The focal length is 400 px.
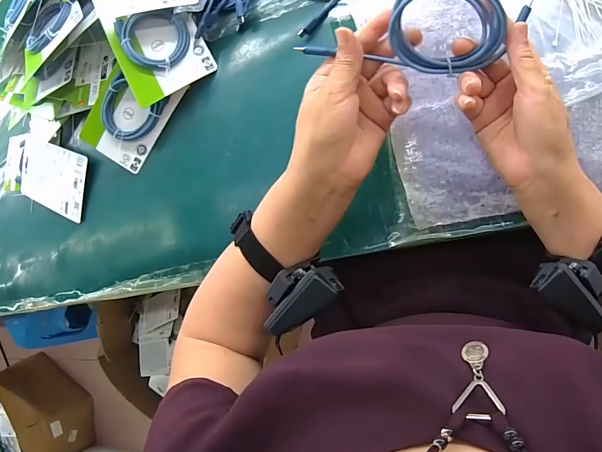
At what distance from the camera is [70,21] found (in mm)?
368

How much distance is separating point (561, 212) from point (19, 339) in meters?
1.419

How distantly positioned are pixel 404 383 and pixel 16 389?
6.105ft

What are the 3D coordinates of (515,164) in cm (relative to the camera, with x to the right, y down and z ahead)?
(15.3, -4.6, 25.6)

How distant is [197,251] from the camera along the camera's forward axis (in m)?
0.454

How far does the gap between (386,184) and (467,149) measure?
82 millimetres

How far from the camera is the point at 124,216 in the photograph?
498mm

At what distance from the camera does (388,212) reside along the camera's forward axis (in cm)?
36.4

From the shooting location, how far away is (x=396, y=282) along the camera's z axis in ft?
1.290

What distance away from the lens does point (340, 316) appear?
39.9 centimetres

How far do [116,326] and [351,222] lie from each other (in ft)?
2.981

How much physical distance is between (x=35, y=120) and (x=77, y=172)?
0.149 metres

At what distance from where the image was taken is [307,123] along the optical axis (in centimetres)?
28.1

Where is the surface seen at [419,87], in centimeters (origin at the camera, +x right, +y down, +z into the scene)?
(10.8, -13.3, 34.9)

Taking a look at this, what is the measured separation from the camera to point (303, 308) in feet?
1.024

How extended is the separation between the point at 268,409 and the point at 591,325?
0.797 feet

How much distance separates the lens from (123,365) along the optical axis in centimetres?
103.5

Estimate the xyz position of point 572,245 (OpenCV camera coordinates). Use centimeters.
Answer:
(20.3, 1.3, 24.9)
